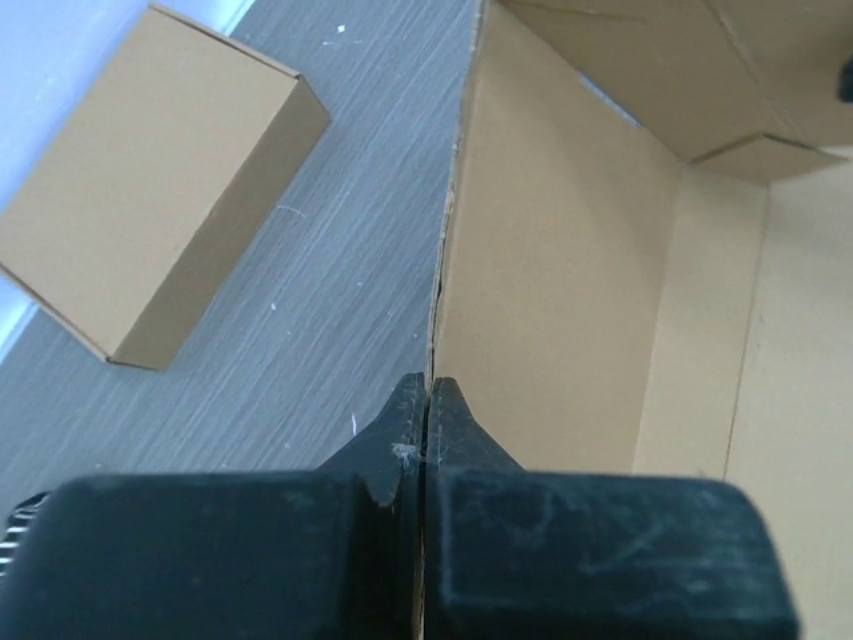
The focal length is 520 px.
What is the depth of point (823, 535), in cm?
27.5
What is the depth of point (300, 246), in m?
0.432
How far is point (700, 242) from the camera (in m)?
0.311
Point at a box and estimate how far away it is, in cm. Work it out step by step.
Position in the image: (167, 167)
Opposite edges: (61, 322), (250, 51)
Apparent size = √((250 - 61)² + (322 - 51)²) = 330 px
True size ≈ 25.7 cm
Depth = focal length × true size / apparent size = 520 × 25.7 / 330 = 40.5 cm
